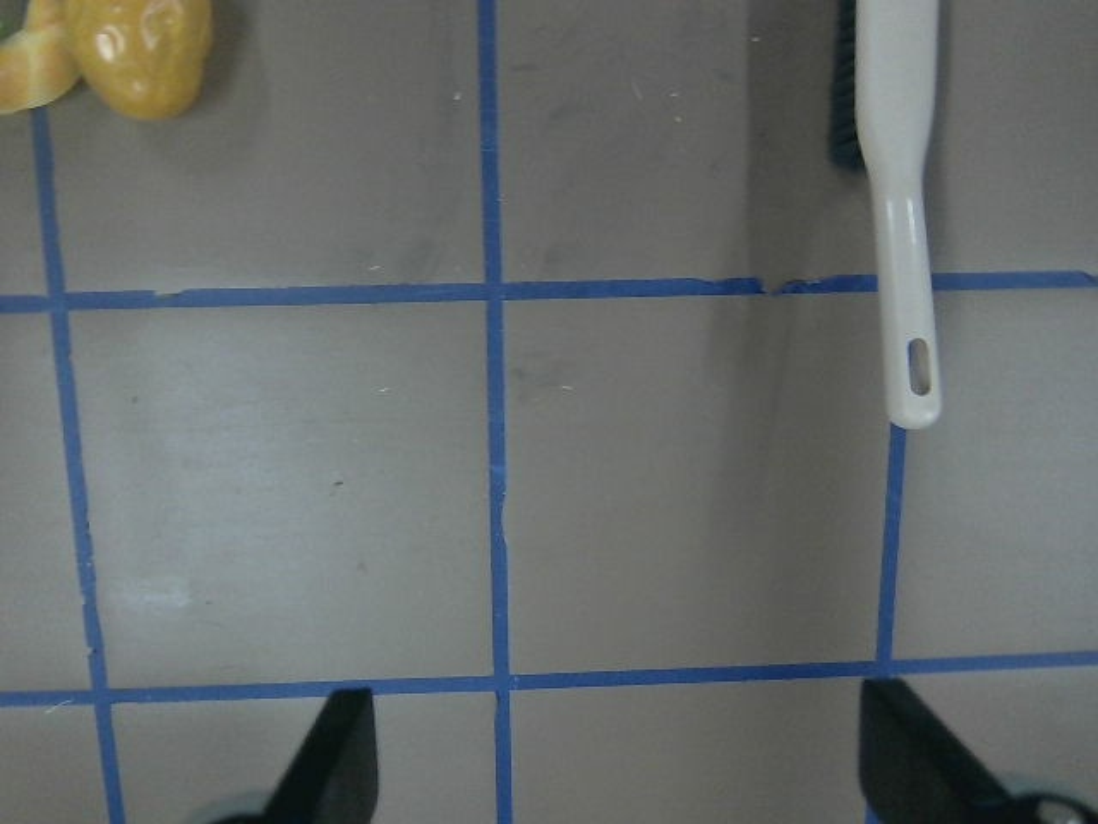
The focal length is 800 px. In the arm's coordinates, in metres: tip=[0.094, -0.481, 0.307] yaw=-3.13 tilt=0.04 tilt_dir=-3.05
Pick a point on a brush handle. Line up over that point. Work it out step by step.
Brush handle: at (898, 30)
Spot straight below the gripper: (557, 460)
Offset right in the image ≈ 0.169 m
Offset up in the image ≈ 0.217 m
Image right, in the arm's axes = (cos(yaw), sin(yaw)) = (cos(-3.13), sin(-3.13)) = (-1.000, -0.012)
Image up, in the arm's axes = (-sin(yaw), cos(yaw)) = (0.012, -1.000)
Move = offset right × image right + offset up × image up = 0.169 × (-1.000, -0.012) + 0.217 × (0.012, -1.000) = (-0.166, -0.219) m
Goal = tip + move = (0.094, -0.481) + (-0.166, -0.219) = (-0.072, -0.700) m
Distance to move = √((-0.166)² + (-0.219)²) = 0.275 m
Lined up to begin with (within 0.02 m)? 0.275 ≥ 0.02, so no
